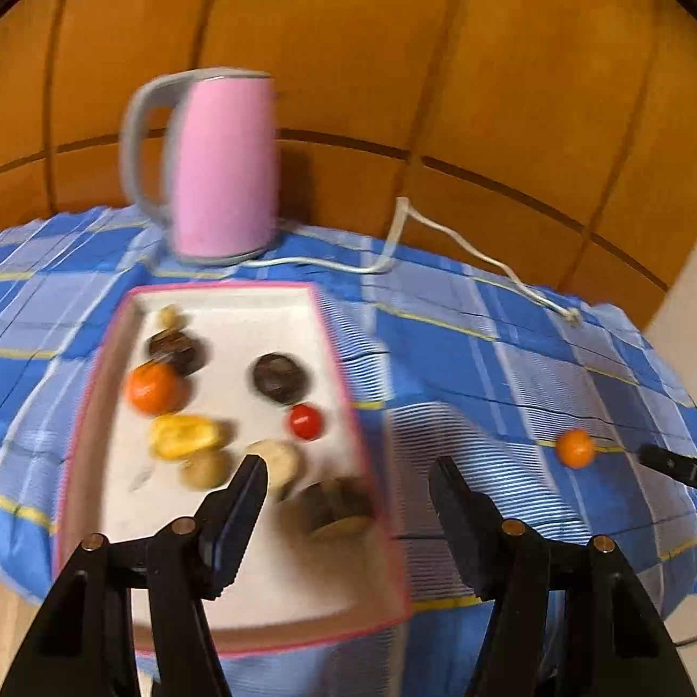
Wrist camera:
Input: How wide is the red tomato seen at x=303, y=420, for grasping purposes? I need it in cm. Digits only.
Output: 2.4
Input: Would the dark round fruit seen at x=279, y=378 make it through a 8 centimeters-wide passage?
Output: Yes
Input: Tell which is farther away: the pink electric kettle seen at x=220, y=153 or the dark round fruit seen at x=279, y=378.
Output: pink electric kettle
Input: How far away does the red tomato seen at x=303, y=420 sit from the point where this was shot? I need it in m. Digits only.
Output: 0.214
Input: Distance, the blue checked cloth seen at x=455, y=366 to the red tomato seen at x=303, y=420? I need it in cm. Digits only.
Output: 19.1
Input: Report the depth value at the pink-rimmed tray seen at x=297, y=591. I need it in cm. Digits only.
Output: 15.5
